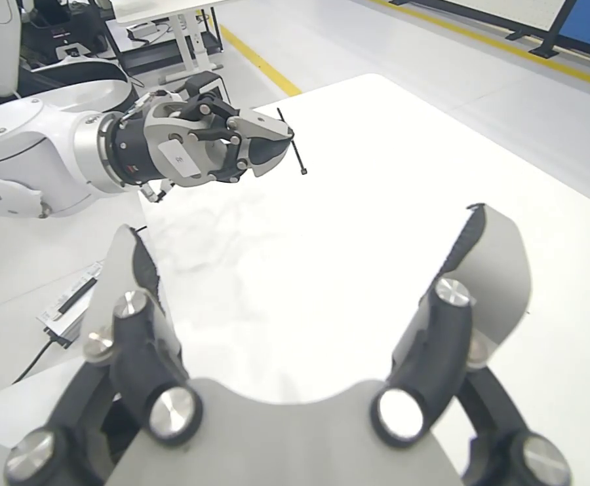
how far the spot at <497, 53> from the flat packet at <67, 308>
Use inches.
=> 107.5
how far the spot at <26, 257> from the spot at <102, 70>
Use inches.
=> 40.7
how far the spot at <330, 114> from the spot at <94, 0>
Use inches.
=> 93.8
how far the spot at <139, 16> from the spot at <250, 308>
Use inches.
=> 53.3
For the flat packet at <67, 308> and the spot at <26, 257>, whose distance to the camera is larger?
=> spot at <26, 257>
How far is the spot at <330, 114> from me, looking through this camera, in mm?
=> 576
